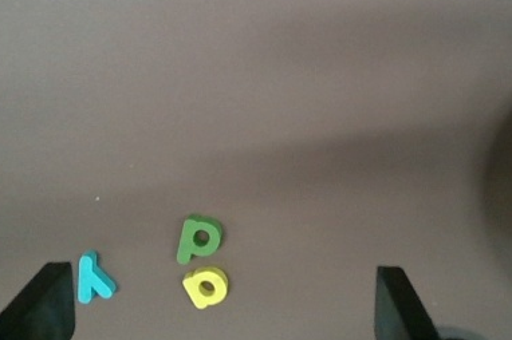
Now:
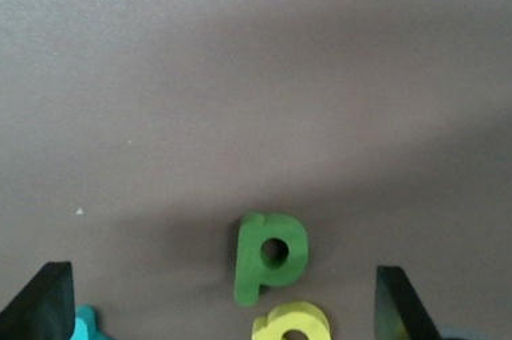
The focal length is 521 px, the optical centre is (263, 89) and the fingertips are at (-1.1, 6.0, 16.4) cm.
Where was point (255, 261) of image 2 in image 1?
[190, 241]
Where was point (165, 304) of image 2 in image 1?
[137, 255]
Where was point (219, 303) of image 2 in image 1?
[167, 259]
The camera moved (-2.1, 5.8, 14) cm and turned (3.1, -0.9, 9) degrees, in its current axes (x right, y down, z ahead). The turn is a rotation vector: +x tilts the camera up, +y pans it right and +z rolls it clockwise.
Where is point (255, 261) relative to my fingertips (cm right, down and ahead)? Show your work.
In image 1: (190, 241)
Lens distortion: small
Corrected for the turn = (190, 241) rotated by (-3.1, 0.9, -9) degrees = (224, 281)
Shift in x = 224 - 255 = -31 px
Pixels from centre = 224 - 263 = -39 px
Depth = (focal length × move right - pixels from centre × move ahead) / shift = (521 × (-2.1) - (-39) × 14) / (-31) = (-1094.1 - (-546)) / (-31) = -548.1 / (-31) = 17.7 cm
Right of the camera = (x - centre x) × depth / focal length = (255 - 263) × 17.7 / 521 = -0.3 cm
Down from the camera = (y - centre y) × depth / focal length = (261 - 89) × 17.7 / 521 = 5.8 cm
Offset = (right, down, depth) - fingertips = (-0.3, 5.8, 17.7) - (-1.1, 6.0, 16.4) = (0.8, -0.2, 1.3) cm
Would the fingertips close on that exact spot? maybe
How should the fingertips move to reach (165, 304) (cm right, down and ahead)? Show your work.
In image 1: (137, 255)
Lens distortion: small
Corrected for the turn = (137, 255) rotated by (-3.1, 0.9, -9) degrees = (173, 303)
Shift in x = 173 - 165 = 8 px, too small to triangulate
Depth by eye ≈ 19.0 cm
Right of the camera = (x - centre x) × depth / focal length = (165 - 263) × 19.0 / 521 = -3.6 cm
Down from the camera = (y - centre y) × depth / focal length = (304 - 89) × 19.0 / 521 = 7.8 cm
Offset = (right, down, depth) - fingertips = (-3.6, 7.8, 19.0) - (-1.1, 6.0, 16.4) = (-2.5, 1.8, 2.6) cm
Would the fingertips close on that exact spot? no
